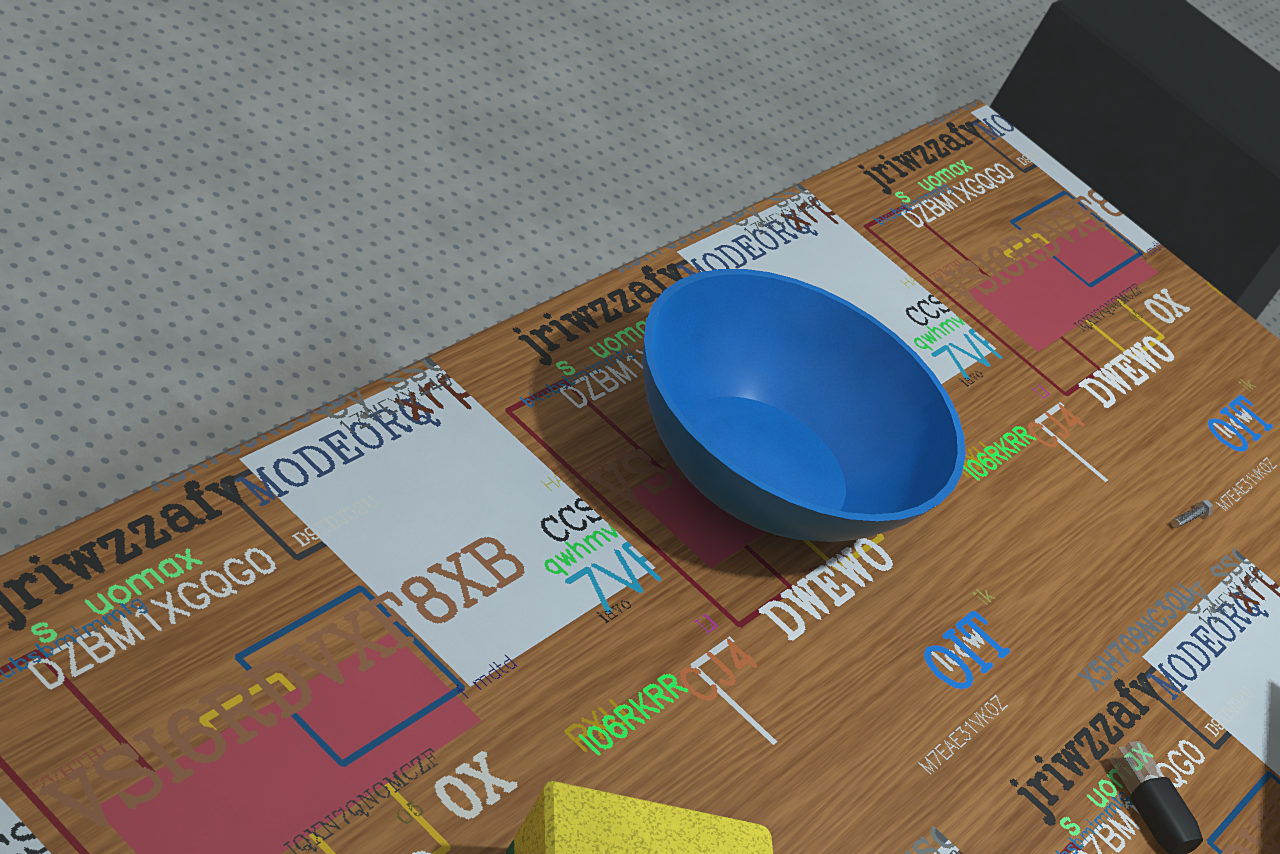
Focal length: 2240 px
Estimate the distance from the camera to the point at (1042, 508). In cm, please. No need to be exact. Return JSON.
Answer: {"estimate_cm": 84}
Does the bolt at (1194, 513) fall at a range of less than 220 cm from the camera? Return JSON.
Answer: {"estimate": true}
Distance of the plug at (1157, 799) from camera < 130 cm? Return JSON.
Answer: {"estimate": true}
Of the bowl at (797, 407) and the point at (593, 119), which sits deeper in the scene? Return JSON.
Answer: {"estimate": "point at (593, 119)"}
